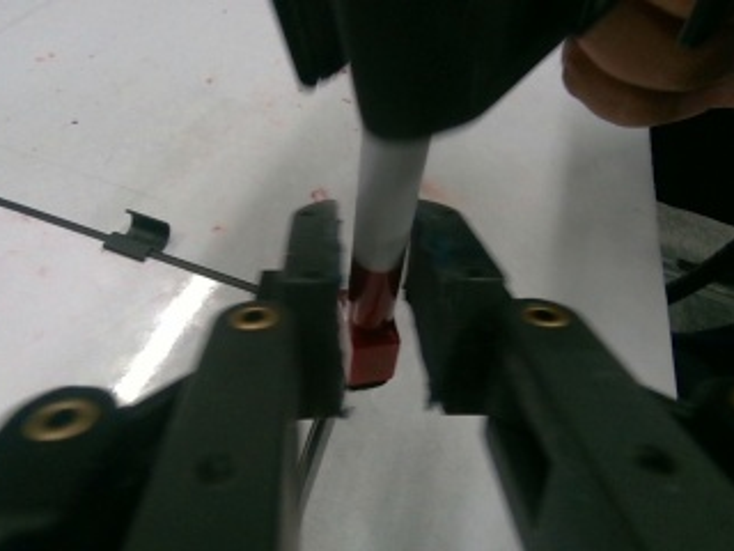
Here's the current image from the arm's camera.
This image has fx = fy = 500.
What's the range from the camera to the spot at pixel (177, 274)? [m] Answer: 0.175 m
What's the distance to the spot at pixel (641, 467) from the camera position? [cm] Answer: 5.2 cm
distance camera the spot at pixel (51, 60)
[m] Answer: 0.242 m
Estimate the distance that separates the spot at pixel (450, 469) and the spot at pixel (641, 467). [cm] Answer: 10.9 cm
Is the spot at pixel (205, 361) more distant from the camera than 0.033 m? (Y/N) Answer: Y
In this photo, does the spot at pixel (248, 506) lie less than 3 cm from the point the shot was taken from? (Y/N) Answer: N
